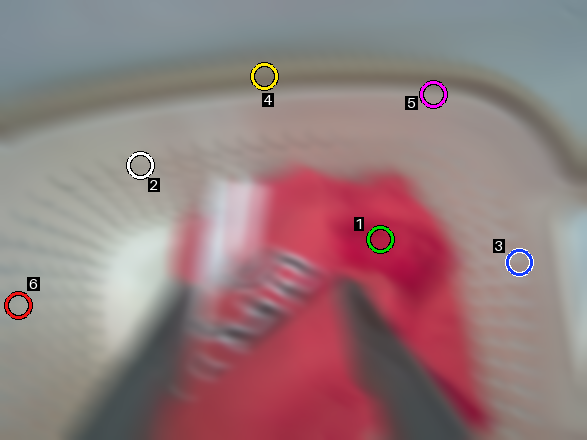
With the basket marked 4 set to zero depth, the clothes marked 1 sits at 5.9cm.
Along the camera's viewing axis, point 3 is 16.0cm out.
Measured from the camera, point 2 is 16.4cm away.
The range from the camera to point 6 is 17.3cm.
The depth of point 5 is 14.3cm.
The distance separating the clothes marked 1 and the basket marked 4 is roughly 10.4cm.
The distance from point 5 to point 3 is 8.1cm.
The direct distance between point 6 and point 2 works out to 10.1cm.
